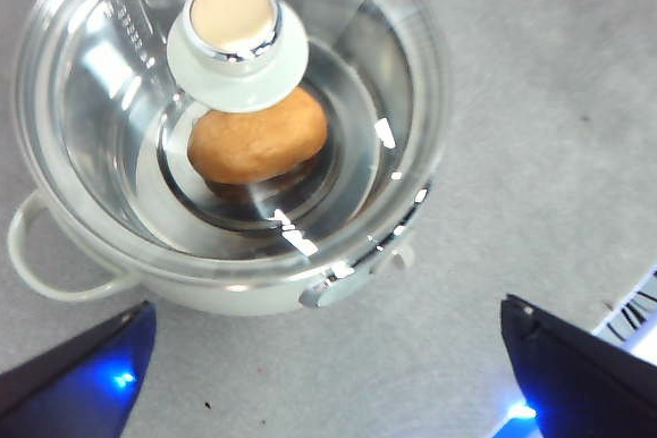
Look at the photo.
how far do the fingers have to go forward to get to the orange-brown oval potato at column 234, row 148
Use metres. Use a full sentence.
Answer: The forward distance from the fingertips along the gripper's axis to the orange-brown oval potato at column 234, row 148 is 0.179 m.
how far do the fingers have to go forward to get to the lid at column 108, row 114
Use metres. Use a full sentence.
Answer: The forward distance from the fingertips along the gripper's axis to the lid at column 108, row 114 is 0.210 m.
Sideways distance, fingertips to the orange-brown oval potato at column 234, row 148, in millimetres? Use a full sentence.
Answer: The side-to-side move that centers the gripper on the orange-brown oval potato at column 234, row 148 is 56 mm to the left.
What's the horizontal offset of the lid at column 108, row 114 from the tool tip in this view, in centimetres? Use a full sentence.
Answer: The side-to-side move that centers the gripper on the lid at column 108, row 114 is 13.9 cm to the left.
